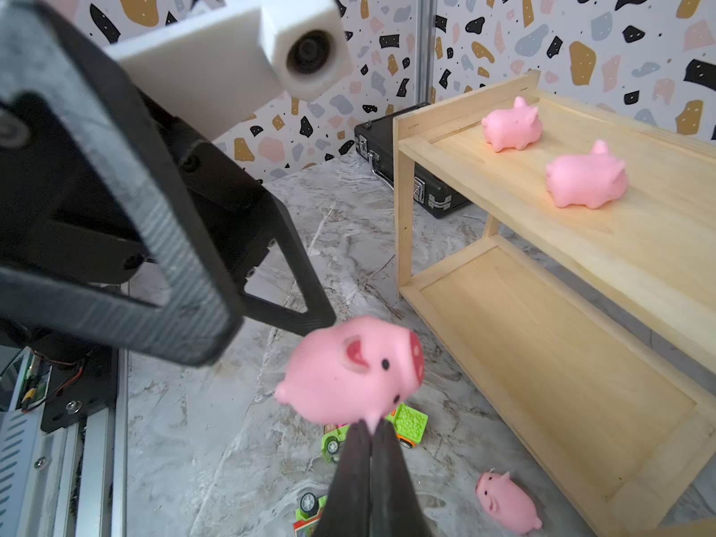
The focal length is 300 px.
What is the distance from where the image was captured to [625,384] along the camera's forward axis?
29.0 centimetres

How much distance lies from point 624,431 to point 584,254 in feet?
0.720

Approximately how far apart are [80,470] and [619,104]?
0.809 meters

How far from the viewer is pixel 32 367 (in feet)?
1.297

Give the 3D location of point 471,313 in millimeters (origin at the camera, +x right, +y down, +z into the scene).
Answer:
(141, 51, 364)

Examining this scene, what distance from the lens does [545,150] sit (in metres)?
0.232

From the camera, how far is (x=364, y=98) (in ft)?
2.378

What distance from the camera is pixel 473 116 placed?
278mm

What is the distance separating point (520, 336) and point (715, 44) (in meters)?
0.393

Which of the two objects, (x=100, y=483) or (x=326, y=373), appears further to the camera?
(x=100, y=483)

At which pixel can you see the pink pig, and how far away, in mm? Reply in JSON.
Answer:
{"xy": [354, 372], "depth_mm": 90}

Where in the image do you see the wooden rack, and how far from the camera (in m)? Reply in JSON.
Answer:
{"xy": [403, 210], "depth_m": 0.320}

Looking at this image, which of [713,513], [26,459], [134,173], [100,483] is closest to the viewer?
[134,173]

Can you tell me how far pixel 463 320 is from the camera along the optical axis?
1.178ft

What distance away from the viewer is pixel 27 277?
0.069 metres

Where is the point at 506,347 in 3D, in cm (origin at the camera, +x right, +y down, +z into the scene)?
(16.8, 8.3, 33.1)

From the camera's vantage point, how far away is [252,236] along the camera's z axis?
0.164 metres

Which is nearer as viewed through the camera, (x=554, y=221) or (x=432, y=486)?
(x=554, y=221)

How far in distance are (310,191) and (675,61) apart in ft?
1.882
